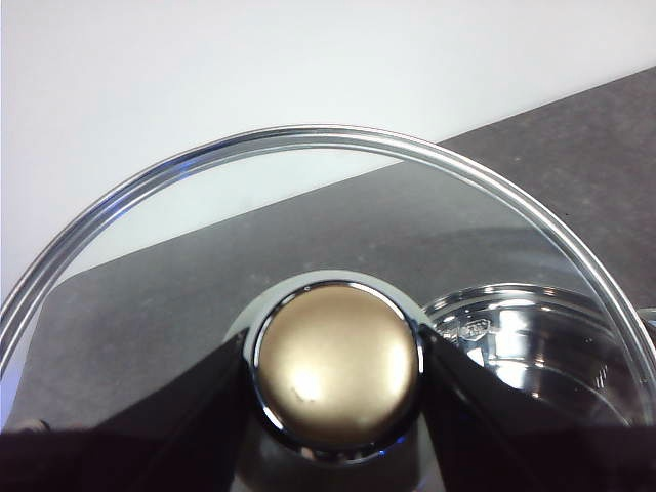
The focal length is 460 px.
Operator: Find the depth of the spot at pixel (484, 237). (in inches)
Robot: It's about 26.2 in away.
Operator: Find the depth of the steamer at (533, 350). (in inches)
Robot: It's about 15.5 in away.
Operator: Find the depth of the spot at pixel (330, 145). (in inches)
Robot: It's about 6.7 in away.
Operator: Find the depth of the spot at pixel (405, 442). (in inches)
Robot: It's about 4.4 in away.
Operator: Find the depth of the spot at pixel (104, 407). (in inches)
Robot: It's about 23.0 in away.
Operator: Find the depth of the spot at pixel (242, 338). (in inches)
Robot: It's about 4.6 in away.
